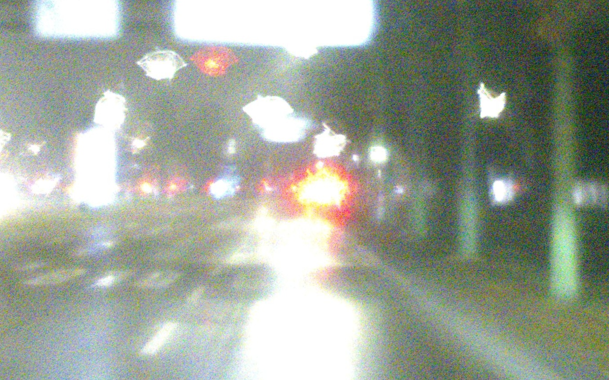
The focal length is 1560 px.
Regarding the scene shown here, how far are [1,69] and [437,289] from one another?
23891 mm

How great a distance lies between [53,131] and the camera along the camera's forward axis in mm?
42948

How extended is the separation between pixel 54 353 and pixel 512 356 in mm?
31239

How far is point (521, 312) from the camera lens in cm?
1701

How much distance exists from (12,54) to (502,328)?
29568 millimetres

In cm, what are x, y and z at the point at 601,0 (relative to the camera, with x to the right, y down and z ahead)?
(351, -223, 1839)

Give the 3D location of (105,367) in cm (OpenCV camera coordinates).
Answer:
(-547, 488, 4296)

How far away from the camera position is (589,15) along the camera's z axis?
59.1 ft

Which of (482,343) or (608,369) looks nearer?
(608,369)

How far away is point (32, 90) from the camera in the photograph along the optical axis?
42709mm

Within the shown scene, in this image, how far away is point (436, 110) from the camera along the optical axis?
3798 cm

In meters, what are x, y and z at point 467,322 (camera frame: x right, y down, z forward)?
(1.72, 1.39, 16.39)

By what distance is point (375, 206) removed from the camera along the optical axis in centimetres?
4286

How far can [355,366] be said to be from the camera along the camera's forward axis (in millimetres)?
43098

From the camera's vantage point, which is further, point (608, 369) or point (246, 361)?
point (246, 361)

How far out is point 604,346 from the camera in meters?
13.9

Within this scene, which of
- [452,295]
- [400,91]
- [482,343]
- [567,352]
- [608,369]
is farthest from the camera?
[400,91]

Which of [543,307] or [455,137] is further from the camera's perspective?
[455,137]

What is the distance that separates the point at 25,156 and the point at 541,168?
2556cm

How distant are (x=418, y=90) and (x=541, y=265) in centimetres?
1628

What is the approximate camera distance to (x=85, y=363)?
42987 millimetres

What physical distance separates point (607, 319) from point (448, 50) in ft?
87.0

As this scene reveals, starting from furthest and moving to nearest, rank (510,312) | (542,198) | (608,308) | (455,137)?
(542,198) → (455,137) → (608,308) → (510,312)
